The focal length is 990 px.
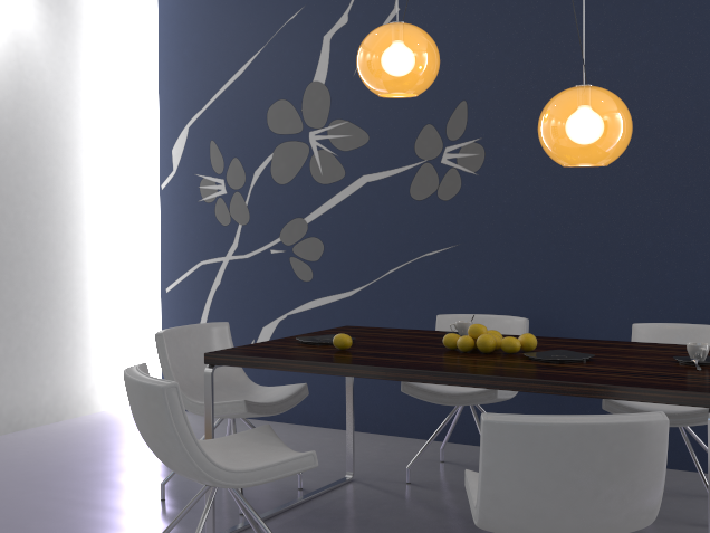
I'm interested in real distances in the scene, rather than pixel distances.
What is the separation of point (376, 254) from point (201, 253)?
1384 millimetres

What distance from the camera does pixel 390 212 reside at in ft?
19.7

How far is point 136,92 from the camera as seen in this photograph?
23.5 ft

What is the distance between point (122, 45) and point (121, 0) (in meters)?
0.32

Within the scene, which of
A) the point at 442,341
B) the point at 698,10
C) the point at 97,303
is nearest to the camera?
the point at 442,341

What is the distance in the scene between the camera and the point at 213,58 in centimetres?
665

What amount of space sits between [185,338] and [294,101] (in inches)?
80.8

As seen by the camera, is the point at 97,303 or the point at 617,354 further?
the point at 97,303

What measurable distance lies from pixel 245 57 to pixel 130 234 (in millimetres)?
1580

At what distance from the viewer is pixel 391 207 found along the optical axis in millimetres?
6001

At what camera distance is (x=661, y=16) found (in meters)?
5.11

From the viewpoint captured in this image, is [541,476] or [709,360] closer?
[541,476]

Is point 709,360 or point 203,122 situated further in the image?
point 203,122

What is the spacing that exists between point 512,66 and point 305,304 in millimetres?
2003

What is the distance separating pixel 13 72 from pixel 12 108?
23 centimetres

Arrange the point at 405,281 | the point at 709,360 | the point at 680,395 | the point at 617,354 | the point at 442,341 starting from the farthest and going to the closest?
the point at 405,281
the point at 442,341
the point at 617,354
the point at 709,360
the point at 680,395

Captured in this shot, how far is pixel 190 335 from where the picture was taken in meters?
4.94

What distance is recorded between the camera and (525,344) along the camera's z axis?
13.1ft

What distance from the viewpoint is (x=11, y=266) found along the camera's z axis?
6.26m

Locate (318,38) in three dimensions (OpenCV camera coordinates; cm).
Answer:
(-23, -144, 621)

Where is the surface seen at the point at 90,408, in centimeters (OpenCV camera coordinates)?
(-181, 97, 686)

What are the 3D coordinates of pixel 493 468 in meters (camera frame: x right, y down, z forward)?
(0.37, 0.54, 2.69)

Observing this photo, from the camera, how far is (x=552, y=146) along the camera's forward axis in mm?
3743
